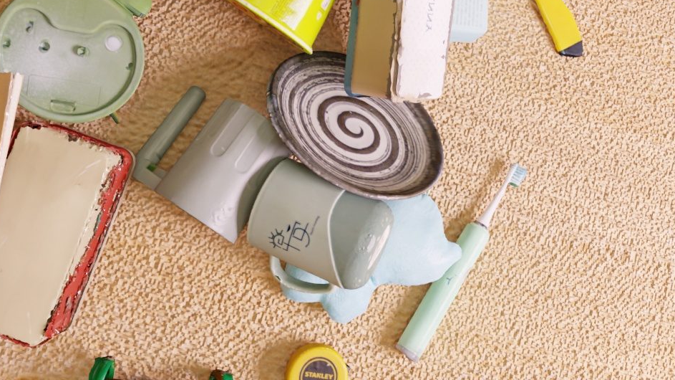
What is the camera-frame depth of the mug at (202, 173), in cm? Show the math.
Edges: (139, 150), (247, 222)
Real span parallel to the image plane ≈ 11.6 cm
Apparent span = √((247 − 139)² + (222 − 150)²) = 130 px
Focal length ≈ 660 px
Distance = focal length × real span ÷ apparent span = 660 × 11.6 ÷ 130 = 58.9 cm
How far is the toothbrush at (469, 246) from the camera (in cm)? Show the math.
Edges: (518, 164), (405, 355)
Real span parallel to the image plane ≈ 22.1 cm
Apparent span = √((518 − 405)² + (355 − 164)²) = 222 px
Distance = focal length × real span ÷ apparent span = 660 × 22.1 ÷ 222 = 65.7 cm
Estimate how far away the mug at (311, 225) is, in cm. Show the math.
Edges: (255, 200), (380, 257)
Real span parallel to the image plane ≈ 12.0 cm
Apparent span = √((380 − 255)² + (257 − 200)²) = 137 px
Distance = focal length × real span ÷ apparent span = 660 × 12.0 ÷ 137 = 57.8 cm
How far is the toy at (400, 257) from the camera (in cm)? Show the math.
Edges: (286, 298), (440, 213)
Real span parallel to the image plane ≈ 16.7 cm
Apparent span = √((440 − 286)² + (298 − 213)²) = 176 px
Distance = focal length × real span ÷ apparent span = 660 × 16.7 ÷ 176 = 62.6 cm
